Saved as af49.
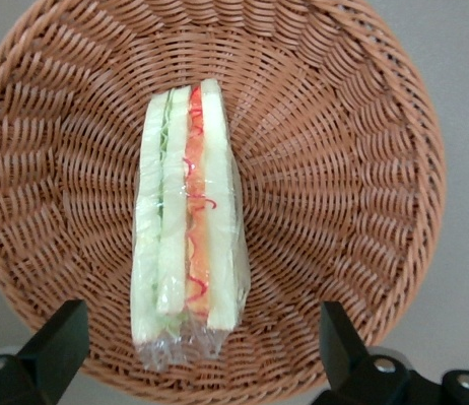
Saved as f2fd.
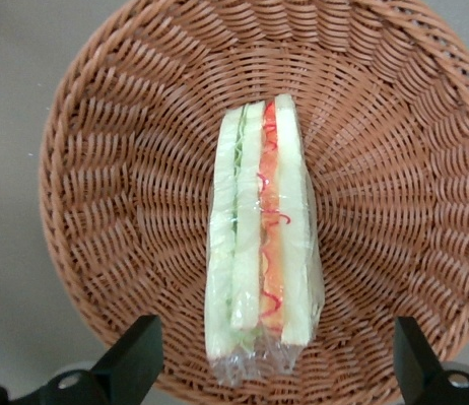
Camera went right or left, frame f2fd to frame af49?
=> right
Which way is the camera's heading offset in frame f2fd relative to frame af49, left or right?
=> left
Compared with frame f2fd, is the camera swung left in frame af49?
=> no
